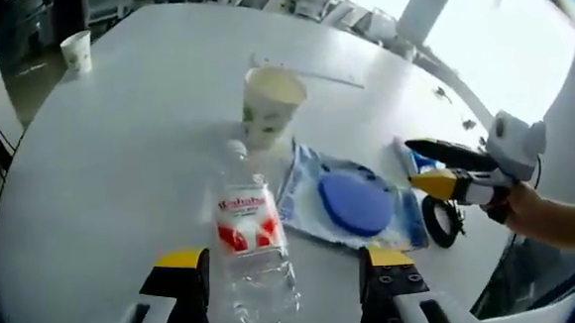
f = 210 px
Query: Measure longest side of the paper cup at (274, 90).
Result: 9.4 centimeters.
